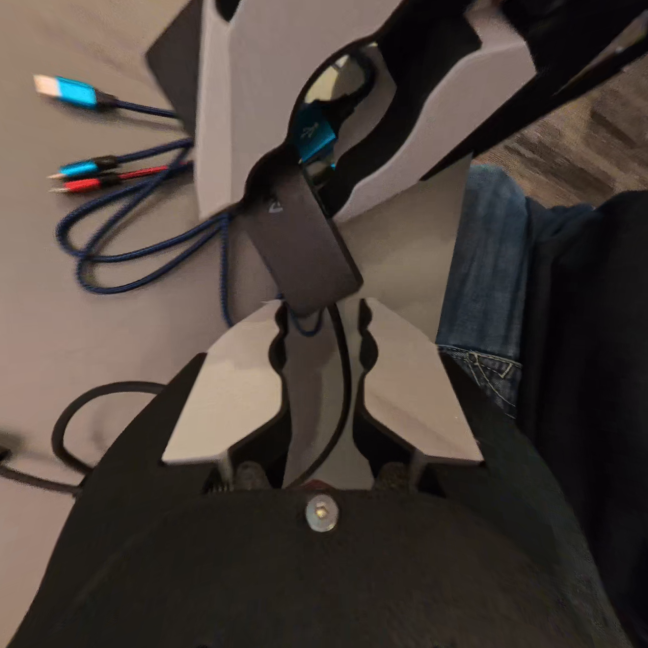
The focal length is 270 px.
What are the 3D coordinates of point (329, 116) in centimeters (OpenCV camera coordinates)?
(0.2, -8.6, 11.2)

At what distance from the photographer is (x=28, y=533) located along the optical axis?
141 millimetres

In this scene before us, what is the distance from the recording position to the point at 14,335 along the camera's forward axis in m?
0.135

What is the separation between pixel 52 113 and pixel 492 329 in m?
0.338

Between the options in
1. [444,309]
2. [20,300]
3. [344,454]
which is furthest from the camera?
[444,309]

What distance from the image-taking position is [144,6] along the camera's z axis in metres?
0.144

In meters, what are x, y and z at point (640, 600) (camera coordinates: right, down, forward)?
(0.207, 0.181, 0.178)

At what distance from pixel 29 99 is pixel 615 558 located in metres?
0.439

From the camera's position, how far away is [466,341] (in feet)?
0.859

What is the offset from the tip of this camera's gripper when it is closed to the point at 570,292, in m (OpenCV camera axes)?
(0.203, -0.015, 0.080)

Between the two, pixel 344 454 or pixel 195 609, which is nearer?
pixel 195 609

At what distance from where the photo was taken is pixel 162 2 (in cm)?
14.7

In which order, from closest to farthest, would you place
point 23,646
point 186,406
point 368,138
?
1. point 23,646
2. point 186,406
3. point 368,138

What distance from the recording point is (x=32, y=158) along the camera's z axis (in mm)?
133

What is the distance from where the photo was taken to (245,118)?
0.068m

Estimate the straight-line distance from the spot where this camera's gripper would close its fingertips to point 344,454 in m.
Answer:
0.121

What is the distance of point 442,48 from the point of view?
70 millimetres

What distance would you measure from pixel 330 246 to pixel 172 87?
6.8cm

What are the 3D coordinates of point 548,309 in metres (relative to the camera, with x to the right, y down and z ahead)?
(0.197, -0.013, 0.238)

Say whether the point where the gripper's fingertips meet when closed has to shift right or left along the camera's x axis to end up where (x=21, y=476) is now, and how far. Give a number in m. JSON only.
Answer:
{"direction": "left", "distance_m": 0.151}

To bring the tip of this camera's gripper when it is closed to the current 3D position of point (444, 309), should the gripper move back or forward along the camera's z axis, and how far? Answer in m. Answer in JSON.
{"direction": "forward", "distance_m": 0.134}

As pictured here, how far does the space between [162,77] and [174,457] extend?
0.108 meters

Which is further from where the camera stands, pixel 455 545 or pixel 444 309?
pixel 444 309

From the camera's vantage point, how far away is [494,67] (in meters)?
0.070

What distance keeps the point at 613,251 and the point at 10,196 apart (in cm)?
37.5

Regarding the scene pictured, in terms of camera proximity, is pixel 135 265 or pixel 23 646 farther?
pixel 135 265

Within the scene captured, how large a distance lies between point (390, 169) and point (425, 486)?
0.095 m
